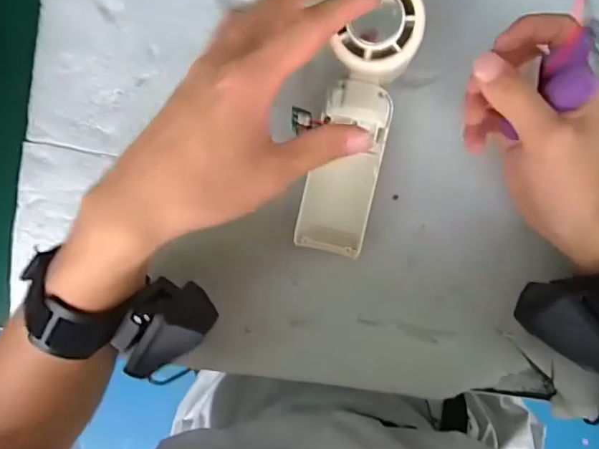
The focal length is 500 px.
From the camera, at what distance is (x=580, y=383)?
0.31 meters

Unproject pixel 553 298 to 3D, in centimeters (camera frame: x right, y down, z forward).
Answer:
(14.5, 4.2, 27.2)

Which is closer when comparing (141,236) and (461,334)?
(141,236)

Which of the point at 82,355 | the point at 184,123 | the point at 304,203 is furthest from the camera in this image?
the point at 304,203

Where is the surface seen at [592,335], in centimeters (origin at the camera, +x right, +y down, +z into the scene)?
(17.0, 6.4, 27.5)

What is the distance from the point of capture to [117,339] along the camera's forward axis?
0.952 feet

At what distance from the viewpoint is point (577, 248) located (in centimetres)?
26.3

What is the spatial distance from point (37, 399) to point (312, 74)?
0.855 feet

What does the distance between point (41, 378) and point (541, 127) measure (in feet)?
1.00

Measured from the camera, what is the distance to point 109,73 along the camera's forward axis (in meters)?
0.36

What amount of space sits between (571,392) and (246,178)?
0.829 ft

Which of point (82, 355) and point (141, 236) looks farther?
point (82, 355)

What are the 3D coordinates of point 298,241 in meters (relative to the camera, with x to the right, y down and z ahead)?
(0.000, 0.011, 0.319)

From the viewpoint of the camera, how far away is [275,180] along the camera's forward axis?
24.5 centimetres

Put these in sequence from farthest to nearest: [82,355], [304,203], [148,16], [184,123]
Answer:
[148,16], [304,203], [82,355], [184,123]

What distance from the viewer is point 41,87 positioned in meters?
0.36

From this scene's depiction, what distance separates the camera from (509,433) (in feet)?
1.52

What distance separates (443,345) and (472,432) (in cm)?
16.0

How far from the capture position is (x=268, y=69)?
0.23 meters

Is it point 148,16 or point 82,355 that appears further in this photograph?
point 148,16

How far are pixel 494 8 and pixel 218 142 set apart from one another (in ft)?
0.67

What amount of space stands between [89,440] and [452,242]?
1.798ft

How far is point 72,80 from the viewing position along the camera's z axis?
1.175ft
